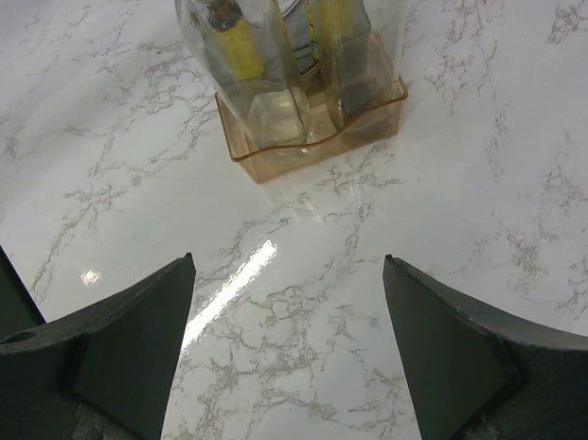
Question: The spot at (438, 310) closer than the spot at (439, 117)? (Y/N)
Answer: Y.

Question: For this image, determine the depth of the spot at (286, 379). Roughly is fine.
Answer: 0.32 m.

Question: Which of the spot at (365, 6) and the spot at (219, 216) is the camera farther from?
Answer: The spot at (219, 216).

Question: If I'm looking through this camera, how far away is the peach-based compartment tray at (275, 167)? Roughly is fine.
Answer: 0.36 m.

